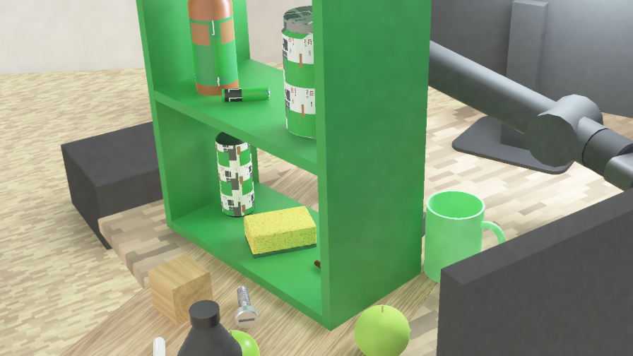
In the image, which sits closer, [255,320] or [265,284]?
[255,320]

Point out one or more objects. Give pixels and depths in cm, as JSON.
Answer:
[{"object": "battery", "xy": [245, 94], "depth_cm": 110.3}, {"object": "bolt", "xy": [245, 310], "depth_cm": 103.4}, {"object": "can", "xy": [234, 176], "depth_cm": 123.1}, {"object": "sponge", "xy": [280, 232], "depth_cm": 115.8}]

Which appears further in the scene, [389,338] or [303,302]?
[303,302]

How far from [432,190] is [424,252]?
0.20m

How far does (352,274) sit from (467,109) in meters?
0.74

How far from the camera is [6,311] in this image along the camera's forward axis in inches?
94.33

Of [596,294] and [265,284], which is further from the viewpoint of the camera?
[265,284]

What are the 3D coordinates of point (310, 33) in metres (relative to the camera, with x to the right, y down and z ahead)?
(-0.007, -0.169, 0.930)

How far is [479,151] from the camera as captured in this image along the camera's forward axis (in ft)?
4.82

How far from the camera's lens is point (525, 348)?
1.752 feet

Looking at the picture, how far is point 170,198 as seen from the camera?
1.25 meters

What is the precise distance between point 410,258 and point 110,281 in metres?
1.62

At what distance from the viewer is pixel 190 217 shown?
1.28 metres

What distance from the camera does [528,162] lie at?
1.43m

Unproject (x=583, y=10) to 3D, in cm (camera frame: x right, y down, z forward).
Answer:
(44.7, -28.1, 133.3)

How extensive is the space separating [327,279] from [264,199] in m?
0.34

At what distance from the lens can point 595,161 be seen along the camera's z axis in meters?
1.11

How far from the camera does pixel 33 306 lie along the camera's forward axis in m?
2.41
